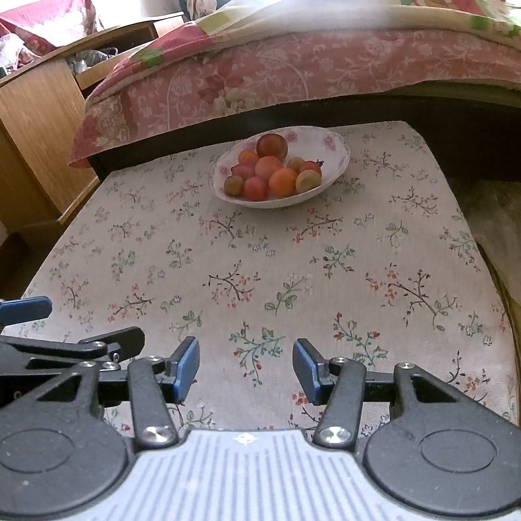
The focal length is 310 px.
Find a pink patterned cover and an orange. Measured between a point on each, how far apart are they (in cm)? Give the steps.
Pink patterned cover: pixel (324, 63), depth ≈ 36.7 cm
Orange: pixel (283, 179), depth ≈ 32.6 cm
Gap across the image ≈ 22.5 cm
Depth gap = 36.7 − 32.6 = 4.1 cm
Total distance = √(gap across the image² + depth gap²) = √(22.5² + 4.1²) = 22.9 cm
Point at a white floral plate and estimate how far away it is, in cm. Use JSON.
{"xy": [322, 144], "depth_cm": 38.1}
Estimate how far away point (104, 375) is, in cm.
8.7
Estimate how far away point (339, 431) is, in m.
0.058
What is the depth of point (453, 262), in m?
0.230
